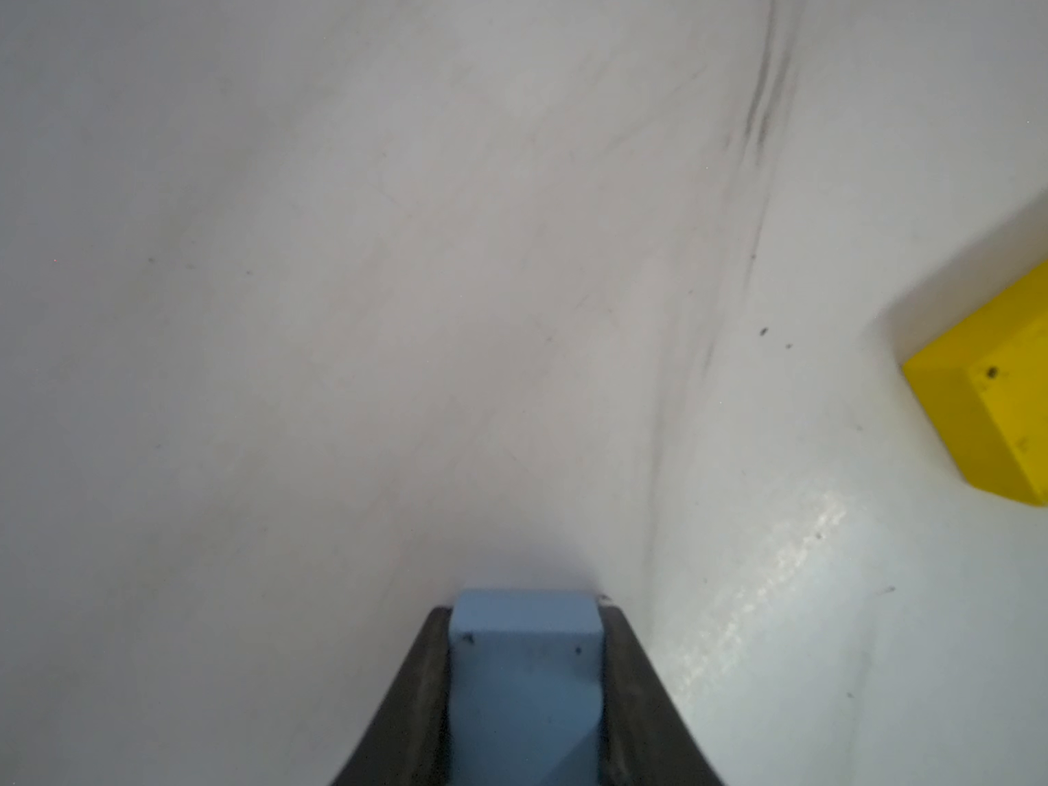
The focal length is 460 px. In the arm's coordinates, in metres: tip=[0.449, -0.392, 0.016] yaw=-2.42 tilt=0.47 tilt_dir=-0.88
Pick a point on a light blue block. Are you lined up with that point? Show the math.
Light blue block: at (527, 694)
Spot straight below the gripper: (526, 636)
Gap right in the image ≈ -0.001 m
Gap up in the image ≈ -0.002 m
Image right, in the arm's axes = (cos(yaw), sin(yaw)) = (cos(-2.42), sin(-2.42)) = (-0.751, -0.661)
Image up, in the arm's axes = (-sin(yaw), cos(yaw)) = (0.661, -0.751)
Move = gap right × image right + gap up × image up = -0.001 × (-0.751, -0.661) + (-0.002) × (0.661, -0.751) = (-0.001, 0.002) m
Target = tip + move = (0.449, -0.392) + (-0.001, 0.002) = (0.448, -0.390) m
Distance to move = √((-0.001)² + 0.002²) = 0.002 m
Lined up (within 0.02 m)? 0.002 < 0.02, so yes
